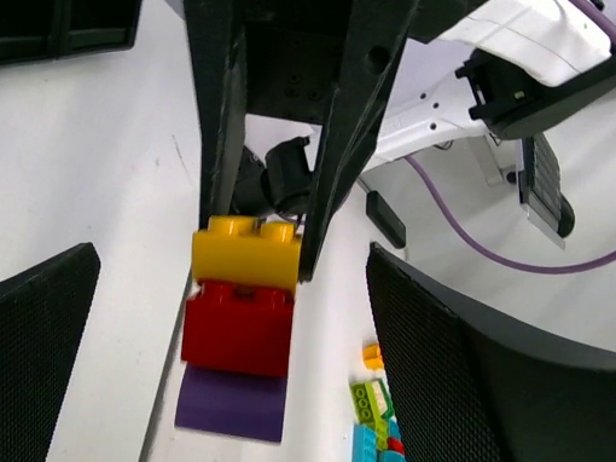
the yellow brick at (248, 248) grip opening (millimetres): 21
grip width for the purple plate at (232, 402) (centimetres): 1.7
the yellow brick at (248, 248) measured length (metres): 0.032
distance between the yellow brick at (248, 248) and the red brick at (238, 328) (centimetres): 2.3
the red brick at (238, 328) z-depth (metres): 0.136
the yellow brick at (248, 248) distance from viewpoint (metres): 0.140
